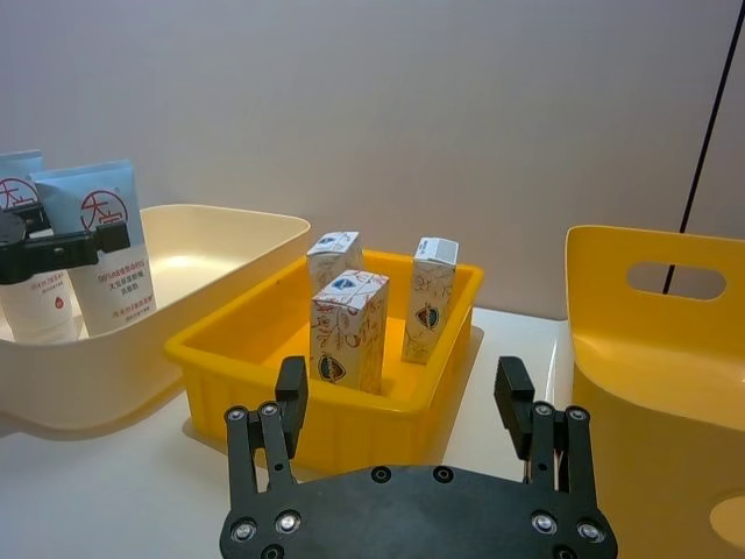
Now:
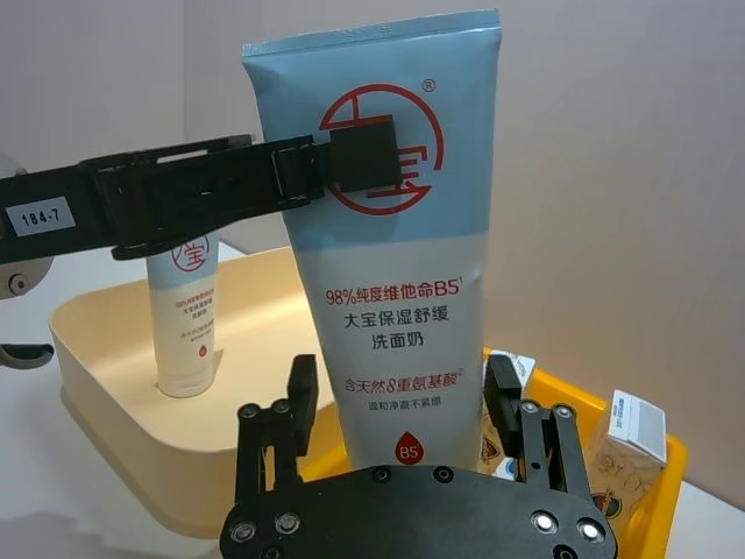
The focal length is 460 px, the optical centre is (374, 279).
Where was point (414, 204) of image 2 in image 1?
moved
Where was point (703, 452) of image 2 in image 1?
[506, 283]
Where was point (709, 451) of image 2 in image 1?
[509, 281]
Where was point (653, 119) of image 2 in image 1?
[407, 28]
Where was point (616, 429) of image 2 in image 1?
[420, 255]
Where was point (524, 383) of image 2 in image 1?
[349, 244]
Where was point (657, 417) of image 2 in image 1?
[452, 246]
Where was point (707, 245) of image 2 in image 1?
[467, 119]
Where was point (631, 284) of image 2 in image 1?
[426, 166]
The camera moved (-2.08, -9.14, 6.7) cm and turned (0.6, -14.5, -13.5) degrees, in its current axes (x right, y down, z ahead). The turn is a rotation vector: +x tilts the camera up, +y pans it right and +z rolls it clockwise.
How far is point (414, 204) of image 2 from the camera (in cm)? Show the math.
In image 1: it moved, so can't triangulate
Depth by eye ≈ 12.7 cm
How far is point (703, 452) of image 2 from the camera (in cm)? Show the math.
In image 1: (506, 283)
Lens distortion: small
With the camera's turn undone = (506, 283) rotated by (-0.6, 14.5, 13.5) degrees = (638, 338)
Parallax in y = 338 − 452 = -114 px
Pixels from centre = 338 − 279 = 59 px
Depth = (focal length × move down − pixels from centre × move ahead) / parallax = (460 × (-9.14) − 59 × 6.7) / (-114) = (-4204.4 − 395.3) / (-114) = -4599.7 / (-114) = 40.3 cm
